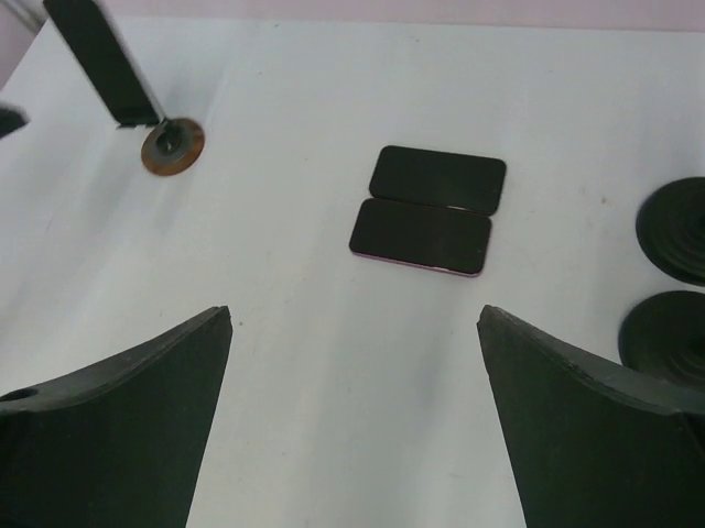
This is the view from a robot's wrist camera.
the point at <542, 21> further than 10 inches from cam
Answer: Yes.
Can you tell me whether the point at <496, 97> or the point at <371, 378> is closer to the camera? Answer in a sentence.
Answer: Weighing the point at <496, 97> against the point at <371, 378> for camera distance, the nearer is the point at <371, 378>.
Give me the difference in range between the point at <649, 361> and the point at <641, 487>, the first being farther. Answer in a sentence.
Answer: Along the viewing axis, the point at <649, 361> lies beyond the point at <641, 487> by 11.8 inches.
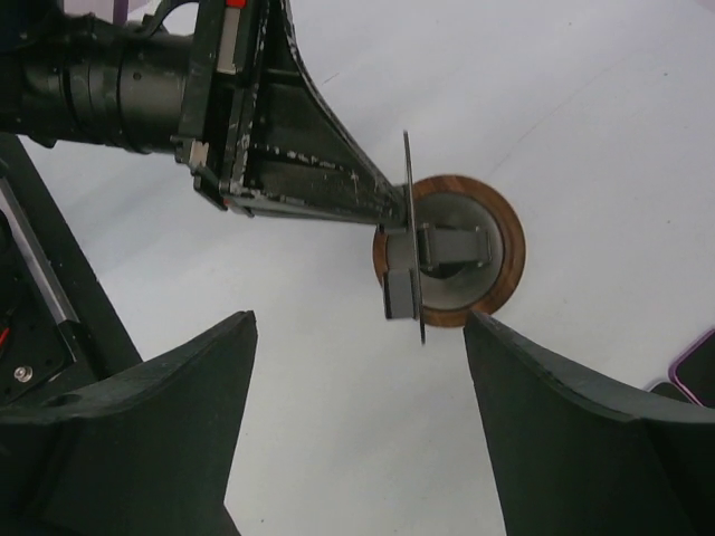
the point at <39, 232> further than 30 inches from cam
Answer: No.
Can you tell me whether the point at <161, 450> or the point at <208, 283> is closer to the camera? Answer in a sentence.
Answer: Weighing the point at <161, 450> against the point at <208, 283> for camera distance, the nearer is the point at <161, 450>.
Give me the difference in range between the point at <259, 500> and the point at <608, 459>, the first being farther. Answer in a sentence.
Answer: Along the viewing axis, the point at <259, 500> lies beyond the point at <608, 459> by 11.2 inches.
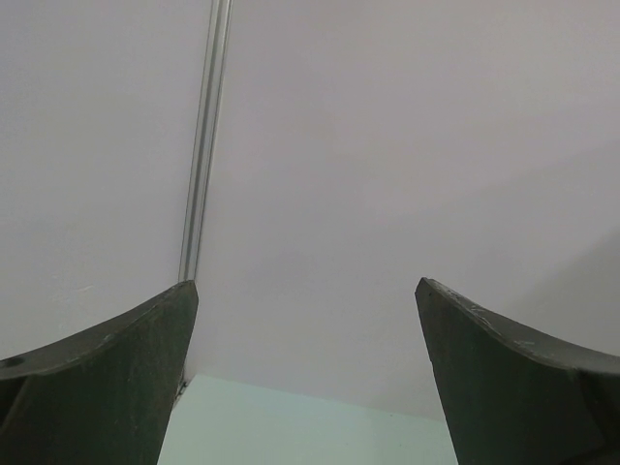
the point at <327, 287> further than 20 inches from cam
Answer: Yes.
